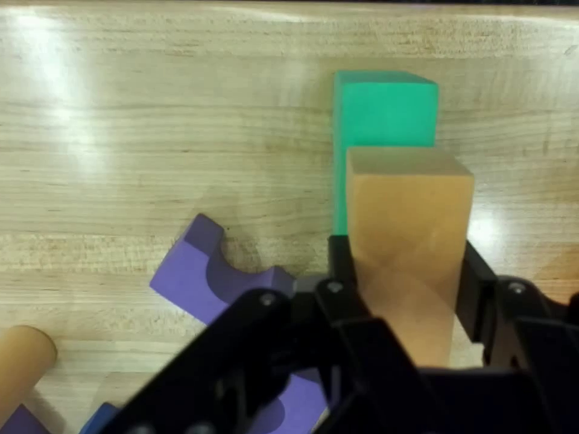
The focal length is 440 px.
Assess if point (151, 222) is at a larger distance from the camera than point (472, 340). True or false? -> true
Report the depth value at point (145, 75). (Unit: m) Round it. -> around 0.24 m
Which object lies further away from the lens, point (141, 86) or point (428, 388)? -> point (141, 86)
